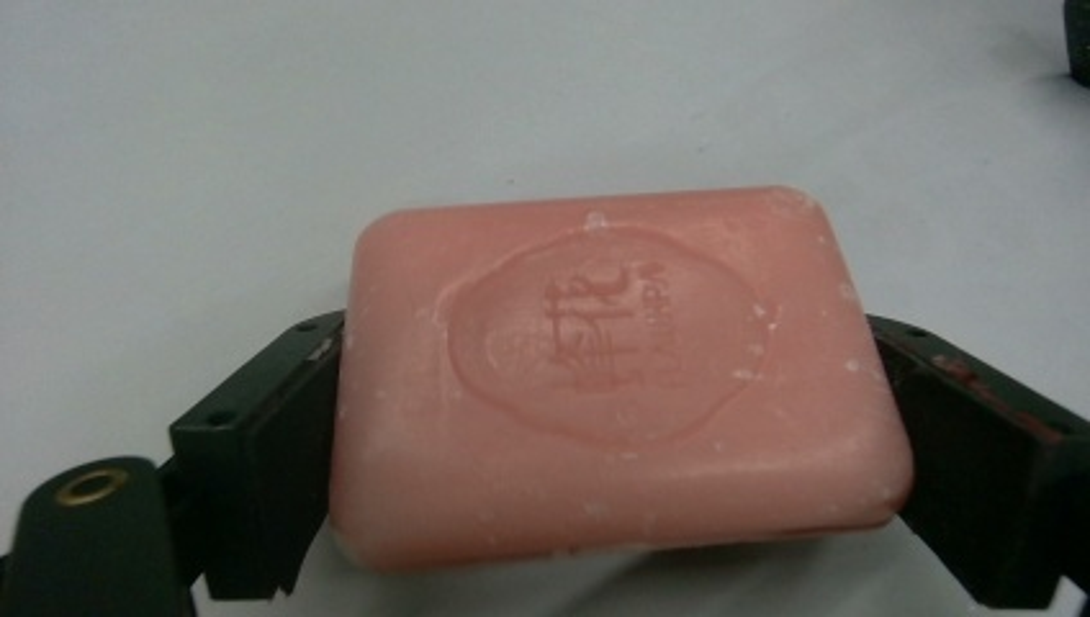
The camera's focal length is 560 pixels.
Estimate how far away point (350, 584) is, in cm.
8.9
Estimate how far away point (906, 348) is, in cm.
7.5
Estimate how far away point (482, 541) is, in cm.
6.3
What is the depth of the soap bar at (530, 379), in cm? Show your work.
Physical size ≈ 6.8 cm
Opposite edges: (341, 395), (874, 352)
Size in the image = √((874 - 341)² + (395 - 352)²) = 535 px
Depth = focal length × physical size / size in the image = 560 × 6.8 / 535 = 7.1 cm
